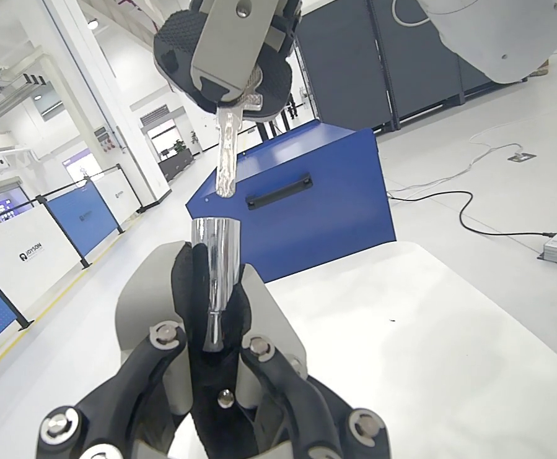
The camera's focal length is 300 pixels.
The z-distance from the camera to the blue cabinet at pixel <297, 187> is 0.64 m.
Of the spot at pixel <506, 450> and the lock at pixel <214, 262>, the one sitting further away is the spot at pixel <506, 450>.
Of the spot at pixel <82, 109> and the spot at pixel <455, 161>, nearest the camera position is the spot at pixel <455, 161>.
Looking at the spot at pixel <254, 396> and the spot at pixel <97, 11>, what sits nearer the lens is the spot at pixel <254, 396>.
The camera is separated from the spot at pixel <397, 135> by 3.92 m.
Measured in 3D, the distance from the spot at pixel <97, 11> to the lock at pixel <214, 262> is 7.05 m.
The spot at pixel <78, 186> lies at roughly 4.37 m from the camera.
